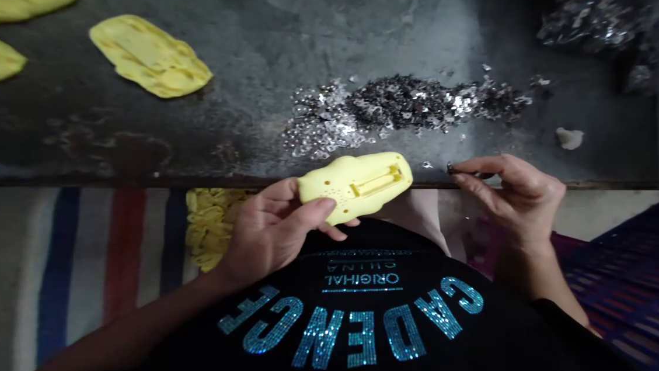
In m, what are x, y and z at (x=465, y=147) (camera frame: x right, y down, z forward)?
(0.184, -0.071, 0.222)

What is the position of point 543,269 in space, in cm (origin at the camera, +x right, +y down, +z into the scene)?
(21.7, 11.6, 13.9)

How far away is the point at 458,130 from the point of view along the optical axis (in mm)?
226

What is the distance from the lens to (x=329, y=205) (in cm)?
15.2

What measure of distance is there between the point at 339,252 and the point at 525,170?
8.04 inches

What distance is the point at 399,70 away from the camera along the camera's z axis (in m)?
0.241

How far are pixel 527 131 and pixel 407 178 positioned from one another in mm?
226

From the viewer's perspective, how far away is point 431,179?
0.742 feet

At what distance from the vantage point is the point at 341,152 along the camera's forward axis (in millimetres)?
243

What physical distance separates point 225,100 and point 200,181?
0.419 feet

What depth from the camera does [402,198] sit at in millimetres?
312

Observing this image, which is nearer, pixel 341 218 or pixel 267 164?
pixel 341 218

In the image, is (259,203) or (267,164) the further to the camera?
(267,164)

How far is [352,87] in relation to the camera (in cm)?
24.8

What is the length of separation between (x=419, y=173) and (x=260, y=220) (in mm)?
187

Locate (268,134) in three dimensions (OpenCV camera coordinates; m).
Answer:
(-0.068, -0.080, 0.257)

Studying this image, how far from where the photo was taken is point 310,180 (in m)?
0.162

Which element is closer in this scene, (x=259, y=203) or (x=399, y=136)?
(x=259, y=203)

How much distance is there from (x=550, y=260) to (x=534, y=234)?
6.3 cm

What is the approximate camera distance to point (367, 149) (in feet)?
0.784

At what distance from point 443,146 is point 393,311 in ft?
0.798
